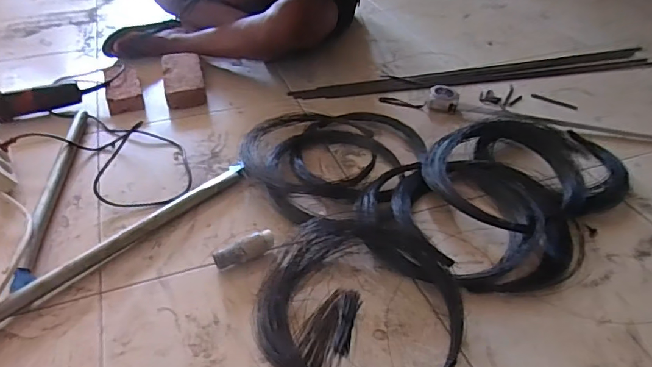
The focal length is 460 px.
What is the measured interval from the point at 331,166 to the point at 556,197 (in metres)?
0.43

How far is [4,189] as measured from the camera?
0.89 metres

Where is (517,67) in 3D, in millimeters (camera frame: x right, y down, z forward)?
(489, -297, 1214)

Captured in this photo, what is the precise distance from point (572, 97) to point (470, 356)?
2.343 feet

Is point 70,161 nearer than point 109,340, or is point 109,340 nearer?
point 109,340

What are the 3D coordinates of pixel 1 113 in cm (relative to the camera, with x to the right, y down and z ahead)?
(-75.9, -16.4, 105.6)

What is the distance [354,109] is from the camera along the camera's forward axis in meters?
1.14

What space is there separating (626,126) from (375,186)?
573 mm

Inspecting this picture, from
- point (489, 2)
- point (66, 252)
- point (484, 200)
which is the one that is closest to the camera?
point (66, 252)

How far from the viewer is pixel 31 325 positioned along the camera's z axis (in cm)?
68.4

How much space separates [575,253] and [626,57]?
708 mm

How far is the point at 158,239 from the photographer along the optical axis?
0.82 m

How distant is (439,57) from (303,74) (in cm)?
37.3

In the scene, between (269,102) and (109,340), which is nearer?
(109,340)

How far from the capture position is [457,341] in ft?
2.19

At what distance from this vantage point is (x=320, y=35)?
4.023ft

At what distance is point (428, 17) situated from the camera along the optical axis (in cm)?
146.6

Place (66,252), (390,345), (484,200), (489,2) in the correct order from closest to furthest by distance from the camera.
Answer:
1. (390,345)
2. (66,252)
3. (484,200)
4. (489,2)

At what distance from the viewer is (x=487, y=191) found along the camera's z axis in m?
0.90

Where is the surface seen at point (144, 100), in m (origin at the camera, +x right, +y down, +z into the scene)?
(-0.466, -0.213, 1.174)

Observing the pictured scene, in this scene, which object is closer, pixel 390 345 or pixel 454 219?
pixel 390 345

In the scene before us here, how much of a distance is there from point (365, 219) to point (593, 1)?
1.14 m

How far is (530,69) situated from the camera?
1.20 meters
